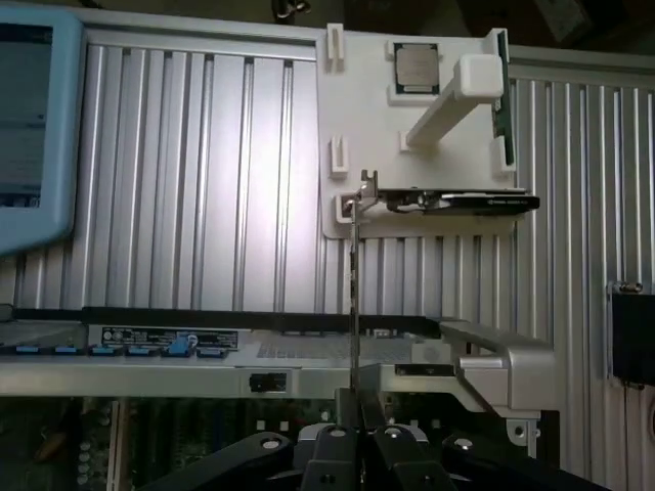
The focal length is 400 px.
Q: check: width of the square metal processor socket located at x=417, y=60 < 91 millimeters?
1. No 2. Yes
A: 2. Yes
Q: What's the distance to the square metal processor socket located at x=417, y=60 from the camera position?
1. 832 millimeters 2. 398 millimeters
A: 2. 398 millimeters
